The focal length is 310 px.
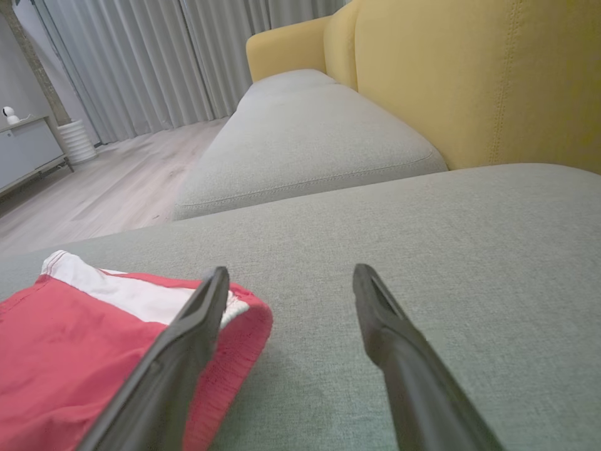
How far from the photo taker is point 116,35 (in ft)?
10.510

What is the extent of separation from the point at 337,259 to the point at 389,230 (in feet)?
0.215

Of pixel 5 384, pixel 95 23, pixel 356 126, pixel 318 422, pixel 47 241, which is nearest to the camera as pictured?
pixel 318 422

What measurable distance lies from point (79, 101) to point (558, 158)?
434.0 cm

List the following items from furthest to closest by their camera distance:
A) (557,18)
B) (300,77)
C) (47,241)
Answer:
(300,77), (47,241), (557,18)

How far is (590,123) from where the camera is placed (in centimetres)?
47.7

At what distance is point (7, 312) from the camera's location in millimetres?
273

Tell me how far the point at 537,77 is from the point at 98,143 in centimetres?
432.0

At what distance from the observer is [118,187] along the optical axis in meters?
1.986

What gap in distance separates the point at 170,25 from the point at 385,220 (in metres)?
3.789

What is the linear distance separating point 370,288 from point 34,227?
7.088ft

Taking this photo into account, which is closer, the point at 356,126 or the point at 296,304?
the point at 296,304

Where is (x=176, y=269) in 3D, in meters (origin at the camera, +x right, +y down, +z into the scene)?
(-0.122, 0.044, 0.297)

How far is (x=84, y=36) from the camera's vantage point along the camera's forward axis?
3187mm

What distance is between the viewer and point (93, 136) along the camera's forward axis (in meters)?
3.612

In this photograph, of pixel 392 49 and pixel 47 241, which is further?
pixel 47 241

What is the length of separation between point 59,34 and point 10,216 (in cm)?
237.5

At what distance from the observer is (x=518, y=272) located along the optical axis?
0.229 meters

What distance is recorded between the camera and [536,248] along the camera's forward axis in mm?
249

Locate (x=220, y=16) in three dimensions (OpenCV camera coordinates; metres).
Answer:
(-0.811, -2.097, 3.193)

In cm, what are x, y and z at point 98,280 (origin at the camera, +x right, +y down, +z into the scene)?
(-18.2, 4.9, 26.5)

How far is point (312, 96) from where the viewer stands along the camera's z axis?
3.857 feet

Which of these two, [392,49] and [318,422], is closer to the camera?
[318,422]
